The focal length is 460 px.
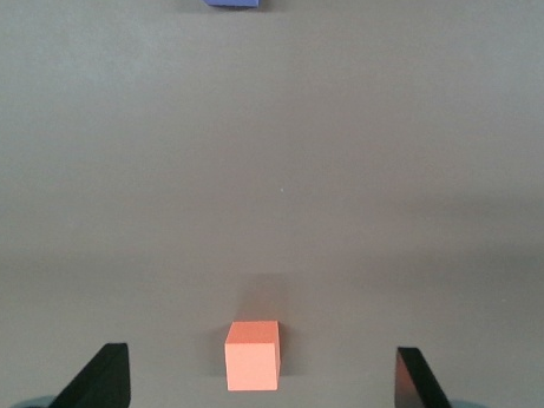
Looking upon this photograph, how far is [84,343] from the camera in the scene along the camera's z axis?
636 mm

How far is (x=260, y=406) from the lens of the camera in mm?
641

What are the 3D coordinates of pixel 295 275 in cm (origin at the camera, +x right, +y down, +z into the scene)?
(3.1, 9.2, 59.2)

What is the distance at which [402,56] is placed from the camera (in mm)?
521

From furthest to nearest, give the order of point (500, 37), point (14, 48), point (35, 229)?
point (35, 229) > point (14, 48) > point (500, 37)

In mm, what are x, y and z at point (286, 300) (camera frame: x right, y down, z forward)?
(19, 125, 601)

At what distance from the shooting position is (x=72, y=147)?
0.574 meters

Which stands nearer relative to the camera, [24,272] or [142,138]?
[142,138]

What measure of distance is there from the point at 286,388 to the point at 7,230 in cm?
42.2

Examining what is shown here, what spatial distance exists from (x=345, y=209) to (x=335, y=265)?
0.076 meters

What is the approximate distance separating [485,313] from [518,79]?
0.299m

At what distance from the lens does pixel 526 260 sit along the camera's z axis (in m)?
0.566

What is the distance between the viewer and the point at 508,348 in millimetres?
595

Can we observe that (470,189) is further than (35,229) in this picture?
No

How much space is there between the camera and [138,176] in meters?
0.576

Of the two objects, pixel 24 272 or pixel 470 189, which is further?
pixel 24 272

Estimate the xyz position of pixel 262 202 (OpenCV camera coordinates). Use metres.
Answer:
(-0.011, -0.002, 0.573)

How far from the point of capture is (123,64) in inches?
21.51

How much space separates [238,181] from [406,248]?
228 millimetres

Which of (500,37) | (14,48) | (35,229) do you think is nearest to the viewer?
(500,37)

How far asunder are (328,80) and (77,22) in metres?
0.303

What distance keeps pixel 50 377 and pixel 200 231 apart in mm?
304

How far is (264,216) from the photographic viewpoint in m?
0.577
